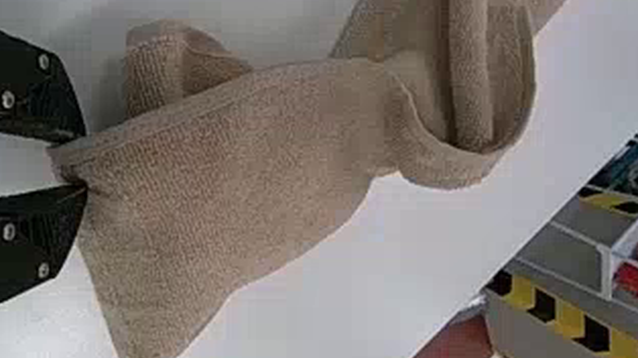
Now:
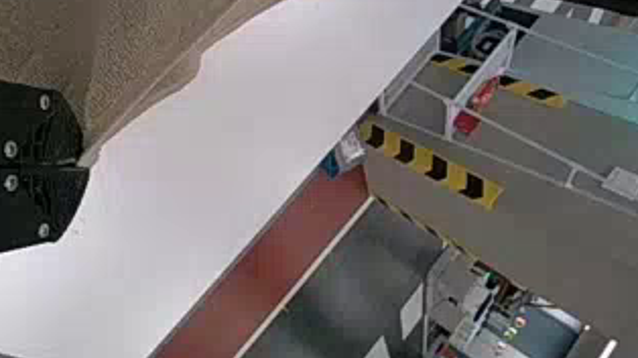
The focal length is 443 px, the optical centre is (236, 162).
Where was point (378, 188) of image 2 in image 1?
[506, 346]
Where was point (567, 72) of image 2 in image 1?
out of view
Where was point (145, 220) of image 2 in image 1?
out of view
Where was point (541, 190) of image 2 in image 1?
out of view
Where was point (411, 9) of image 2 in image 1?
[561, 137]
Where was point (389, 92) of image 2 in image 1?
hidden
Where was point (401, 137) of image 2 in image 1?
[536, 286]
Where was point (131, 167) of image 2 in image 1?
out of view
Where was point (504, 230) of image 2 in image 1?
out of view
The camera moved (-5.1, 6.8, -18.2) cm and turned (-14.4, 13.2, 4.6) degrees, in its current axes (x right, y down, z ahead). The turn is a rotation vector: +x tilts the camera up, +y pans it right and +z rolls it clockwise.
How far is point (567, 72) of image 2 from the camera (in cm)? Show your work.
In image 1: out of view, so can't triangulate
Depth by eye ~ 221.9 cm
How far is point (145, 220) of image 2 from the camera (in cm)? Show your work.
In image 1: out of view, so can't triangulate
Depth by eye ~ 48.0 cm
